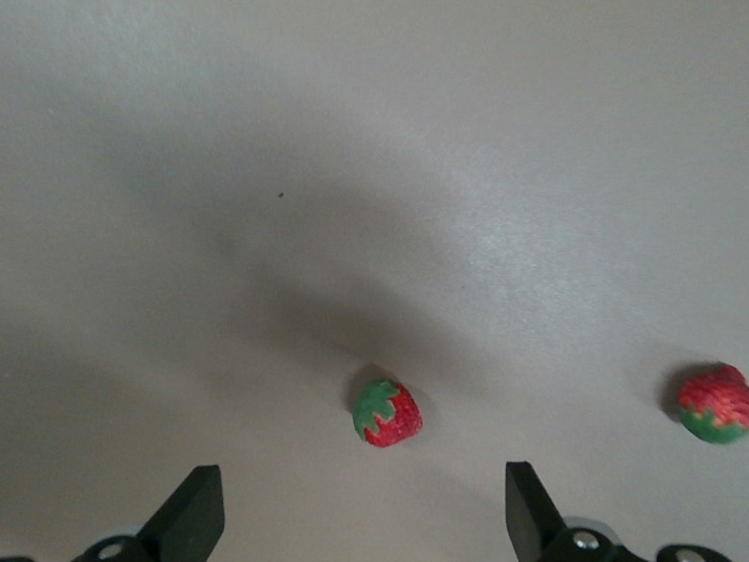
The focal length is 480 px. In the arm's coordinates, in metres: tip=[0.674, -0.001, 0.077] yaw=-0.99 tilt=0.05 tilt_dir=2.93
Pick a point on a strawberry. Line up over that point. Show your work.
Strawberry: pixel (386, 416)
Spot straight below the gripper: (376, 411)
Offset right in the image ≈ 0.005 m
Offset up in the image ≈ -0.003 m
Image right, in the arm's axes = (cos(yaw), sin(yaw)) = (cos(-0.99), sin(-0.99)) = (0.549, -0.836)
Image up, in the arm's axes = (-sin(yaw), cos(yaw)) = (0.836, 0.549)
Move = offset right * image right + offset up * image up = 0.005 * (0.549, -0.836) + (-0.003) * (0.836, 0.549) = (0.000, -0.006) m
Target = tip + move = (0.674, -0.001) + (0.000, -0.006) = (0.674, -0.007) m
Distance to move = sqrt(0.000^2 + (-0.006)^2) = 0.006 m
Lined up to begin with (within 0.02 m)? 0.006 < 0.02, so yes
